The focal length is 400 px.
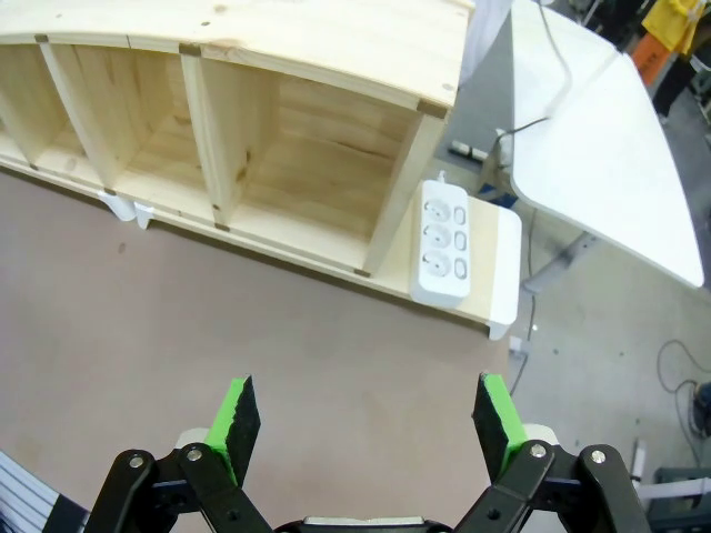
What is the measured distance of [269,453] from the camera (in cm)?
44.6

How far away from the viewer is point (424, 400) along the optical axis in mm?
507

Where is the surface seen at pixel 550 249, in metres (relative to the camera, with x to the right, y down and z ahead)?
(0.977, -0.126, 1.870)

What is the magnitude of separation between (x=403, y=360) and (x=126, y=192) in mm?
448

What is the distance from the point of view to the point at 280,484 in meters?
0.432

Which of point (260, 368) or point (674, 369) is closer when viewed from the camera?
point (260, 368)

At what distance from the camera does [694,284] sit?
73.2 centimetres

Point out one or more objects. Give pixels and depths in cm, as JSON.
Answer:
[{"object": "white side table", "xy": [600, 167], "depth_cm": 83.0}, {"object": "white power strip", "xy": [453, 244], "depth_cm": 51.5}]

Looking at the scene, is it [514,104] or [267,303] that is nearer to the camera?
[267,303]

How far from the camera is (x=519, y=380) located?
61.14 inches

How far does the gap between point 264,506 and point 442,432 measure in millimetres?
244

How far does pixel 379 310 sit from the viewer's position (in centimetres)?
55.2

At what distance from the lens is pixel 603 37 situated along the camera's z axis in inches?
117.89

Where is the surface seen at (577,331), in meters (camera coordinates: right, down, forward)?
(1.045, 0.270, 1.703)

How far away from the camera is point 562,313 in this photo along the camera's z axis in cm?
173.2

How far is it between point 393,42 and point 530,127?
0.685m

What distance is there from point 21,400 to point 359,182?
0.578 metres

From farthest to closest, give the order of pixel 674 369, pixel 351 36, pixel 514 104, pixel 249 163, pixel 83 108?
pixel 674 369 → pixel 514 104 → pixel 249 163 → pixel 83 108 → pixel 351 36
